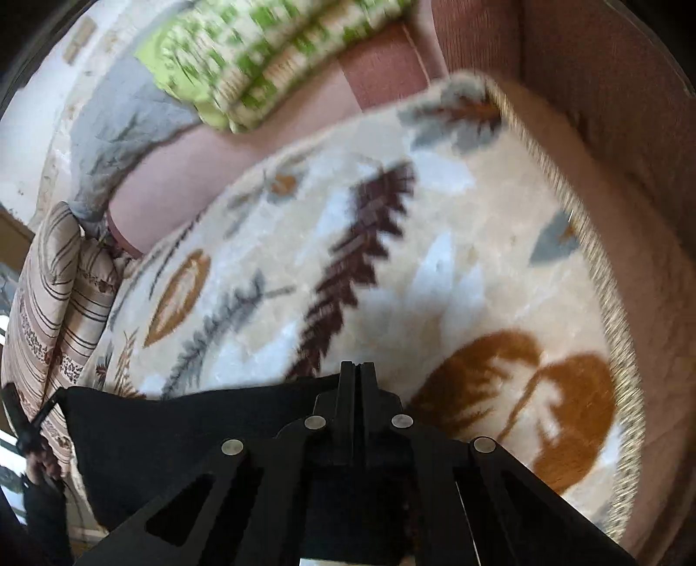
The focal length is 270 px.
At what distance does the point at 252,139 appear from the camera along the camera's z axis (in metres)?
0.332

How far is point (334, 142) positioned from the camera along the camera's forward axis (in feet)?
0.928

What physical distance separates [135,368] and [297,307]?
0.998 feet

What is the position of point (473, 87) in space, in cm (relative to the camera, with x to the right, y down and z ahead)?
(13.8, -24.8, 21.6)

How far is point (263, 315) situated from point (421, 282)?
4.72 inches

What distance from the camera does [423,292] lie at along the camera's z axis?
16.0 centimetres

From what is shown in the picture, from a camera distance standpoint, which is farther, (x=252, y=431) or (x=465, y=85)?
(x=465, y=85)

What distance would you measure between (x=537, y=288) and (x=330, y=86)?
0.341m

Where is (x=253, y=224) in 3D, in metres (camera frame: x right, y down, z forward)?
(-0.113, -0.084, 0.274)

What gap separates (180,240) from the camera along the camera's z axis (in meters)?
0.387

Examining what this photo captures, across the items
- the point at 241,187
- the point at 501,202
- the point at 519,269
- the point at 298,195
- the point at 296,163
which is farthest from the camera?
the point at 241,187

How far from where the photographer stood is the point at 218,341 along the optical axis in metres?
0.206

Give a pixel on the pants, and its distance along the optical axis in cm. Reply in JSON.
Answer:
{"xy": [195, 436], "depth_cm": 16.5}

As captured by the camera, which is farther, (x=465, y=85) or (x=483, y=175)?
(x=465, y=85)

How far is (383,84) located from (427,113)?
10.8 centimetres

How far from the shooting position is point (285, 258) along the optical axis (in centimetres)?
22.0

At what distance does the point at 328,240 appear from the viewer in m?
0.208

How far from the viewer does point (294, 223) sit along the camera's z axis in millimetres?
238
